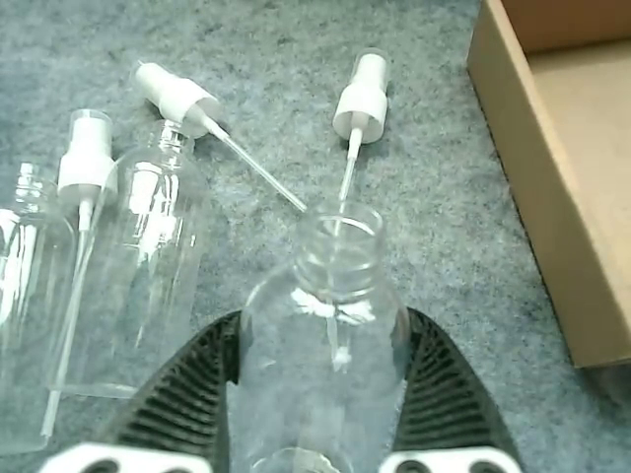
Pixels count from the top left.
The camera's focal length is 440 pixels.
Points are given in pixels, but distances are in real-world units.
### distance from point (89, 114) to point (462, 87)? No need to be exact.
7 inches

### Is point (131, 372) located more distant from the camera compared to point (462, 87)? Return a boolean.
false

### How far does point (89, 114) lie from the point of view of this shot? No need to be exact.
8 inches

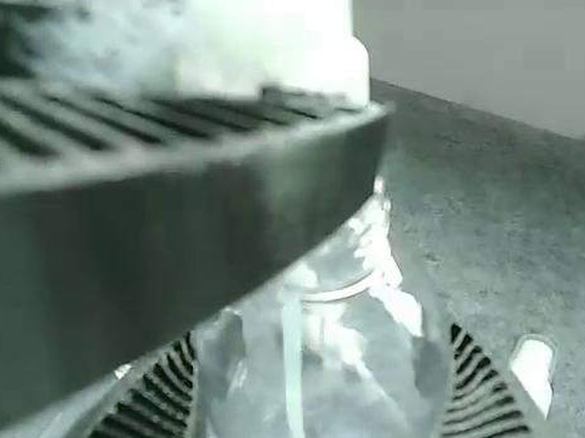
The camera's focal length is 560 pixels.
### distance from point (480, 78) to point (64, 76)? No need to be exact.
16 inches

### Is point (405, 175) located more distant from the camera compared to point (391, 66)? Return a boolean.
false

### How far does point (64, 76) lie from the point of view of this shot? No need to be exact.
3 inches

